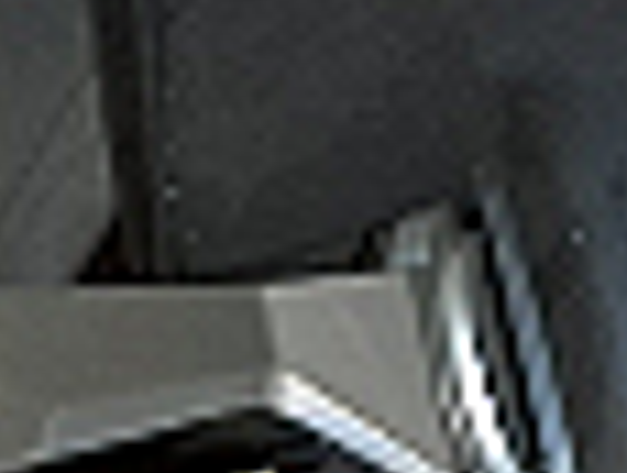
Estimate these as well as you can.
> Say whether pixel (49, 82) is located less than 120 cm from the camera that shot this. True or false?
True
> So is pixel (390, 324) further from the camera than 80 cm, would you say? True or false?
False
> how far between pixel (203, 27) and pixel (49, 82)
The segment joining pixel (203, 27) and pixel (49, 82) has a length of 8.5 cm.
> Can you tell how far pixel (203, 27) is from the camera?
Pixel (203, 27) has a depth from the camera of 53.9 cm.
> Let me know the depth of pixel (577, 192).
Pixel (577, 192) appears at a camera distance of 40.0 cm.
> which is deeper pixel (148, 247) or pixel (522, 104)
In this photo, of pixel (148, 247) and pixel (522, 104), the more distant one is pixel (148, 247).
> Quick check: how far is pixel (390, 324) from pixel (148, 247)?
From pixel (390, 324) to pixel (148, 247) it is 22.6 cm.
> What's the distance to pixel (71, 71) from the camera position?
Along the camera's viewing axis, pixel (71, 71) is 52.6 cm out.
